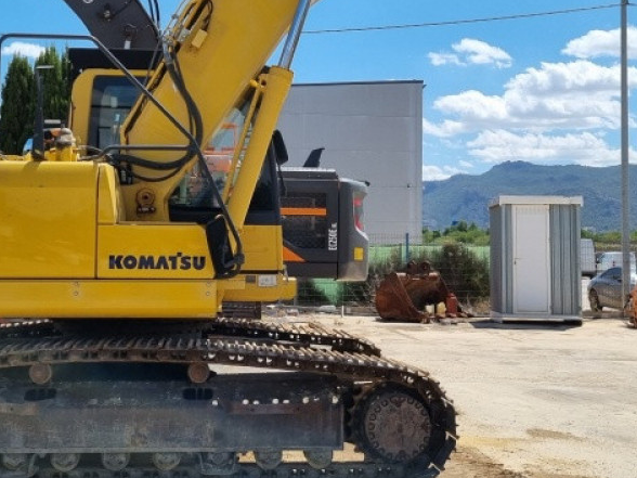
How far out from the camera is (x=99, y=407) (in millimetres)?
6796

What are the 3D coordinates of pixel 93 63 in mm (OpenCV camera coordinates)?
(-1803, -1406, 7767)

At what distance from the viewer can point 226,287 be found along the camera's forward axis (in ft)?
23.3

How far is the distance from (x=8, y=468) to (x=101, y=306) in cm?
135

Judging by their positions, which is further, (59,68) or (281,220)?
(59,68)

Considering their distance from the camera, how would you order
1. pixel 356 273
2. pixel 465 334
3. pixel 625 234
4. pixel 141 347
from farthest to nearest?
pixel 625 234 > pixel 465 334 > pixel 356 273 > pixel 141 347

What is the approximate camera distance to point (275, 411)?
274 inches

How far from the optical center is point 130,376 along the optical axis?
23.0 feet

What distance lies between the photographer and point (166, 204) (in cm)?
718

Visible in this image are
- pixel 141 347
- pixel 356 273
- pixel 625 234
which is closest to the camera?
pixel 141 347

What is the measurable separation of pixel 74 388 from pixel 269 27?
2.94m

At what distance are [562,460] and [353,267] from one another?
319 centimetres

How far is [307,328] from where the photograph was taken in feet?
28.5

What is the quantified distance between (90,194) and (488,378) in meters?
7.75

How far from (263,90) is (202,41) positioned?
1.91 feet

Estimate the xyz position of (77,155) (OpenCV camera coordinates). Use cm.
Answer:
(-172, -60, 697)

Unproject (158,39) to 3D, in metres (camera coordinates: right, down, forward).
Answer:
(-1.31, -1.63, 7.91)

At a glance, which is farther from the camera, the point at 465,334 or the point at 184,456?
the point at 465,334

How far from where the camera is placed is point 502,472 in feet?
25.5

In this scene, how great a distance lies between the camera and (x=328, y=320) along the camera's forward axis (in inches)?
887

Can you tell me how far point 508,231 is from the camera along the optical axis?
23006 mm

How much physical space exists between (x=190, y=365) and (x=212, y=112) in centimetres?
184

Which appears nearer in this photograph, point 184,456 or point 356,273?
point 184,456
